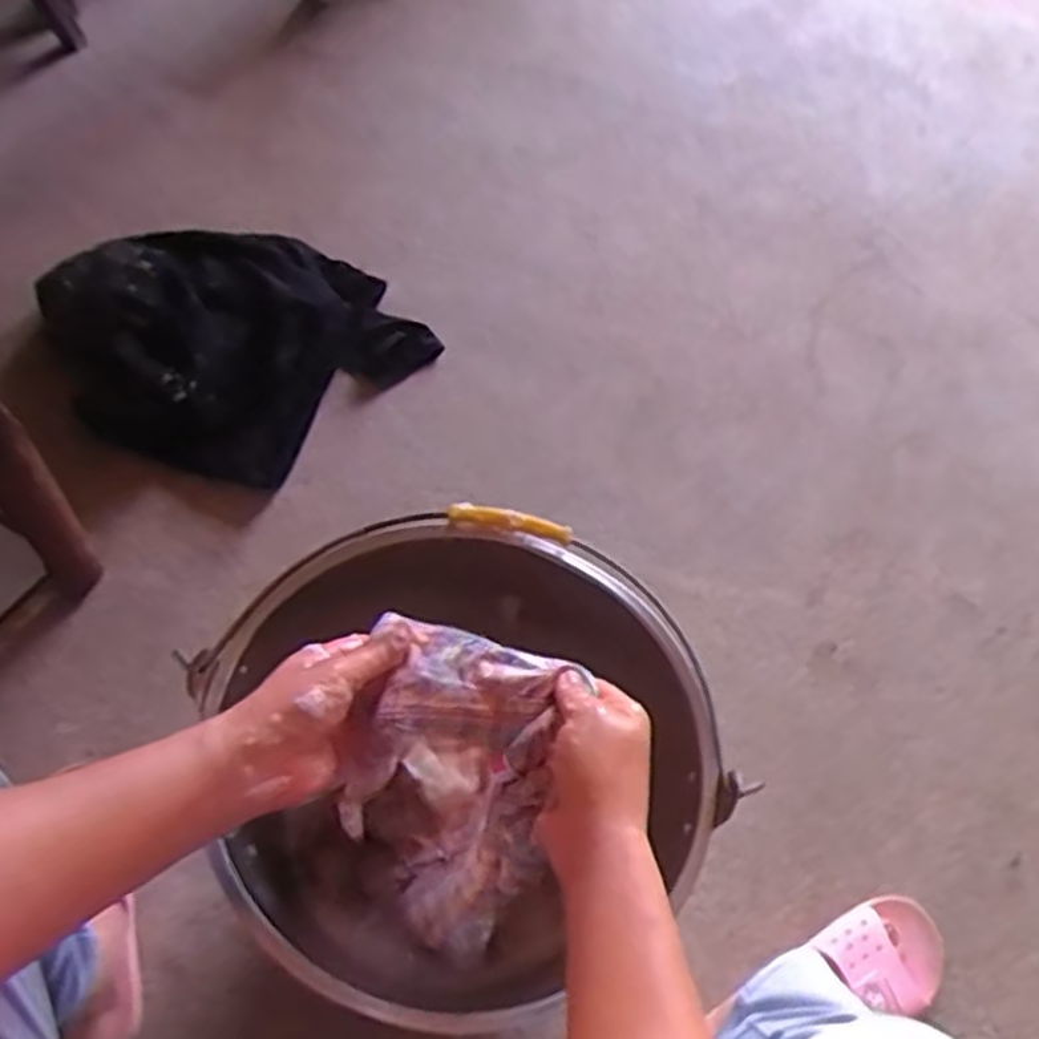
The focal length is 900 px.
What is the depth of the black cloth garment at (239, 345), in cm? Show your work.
Endpoints: (48, 340), (442, 342)
True size ≈ 44.5 cm
Size in the image = √((442 - 48)² + (342 - 340)²) = 394 px
Distance = focal length × true size / size in the image = 900 × 44.5 / 394 = 101.6 cm
